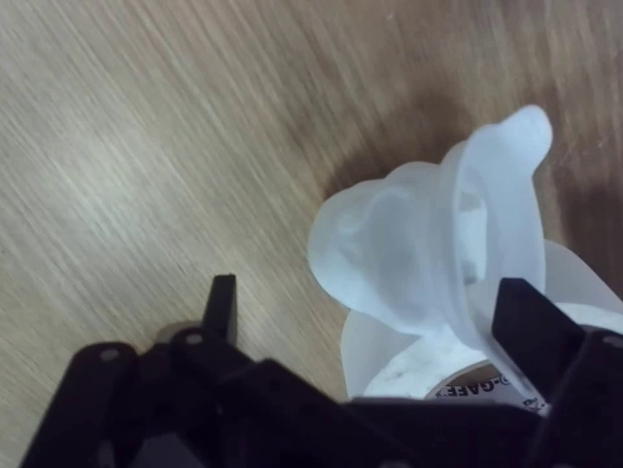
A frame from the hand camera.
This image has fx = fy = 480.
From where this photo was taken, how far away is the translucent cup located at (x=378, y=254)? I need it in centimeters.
17.5 cm

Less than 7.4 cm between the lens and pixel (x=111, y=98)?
no

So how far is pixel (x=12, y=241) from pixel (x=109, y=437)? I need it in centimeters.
16.7 cm

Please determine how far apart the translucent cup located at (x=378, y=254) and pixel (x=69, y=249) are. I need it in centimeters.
14.3 cm

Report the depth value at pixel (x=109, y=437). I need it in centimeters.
8.1 cm

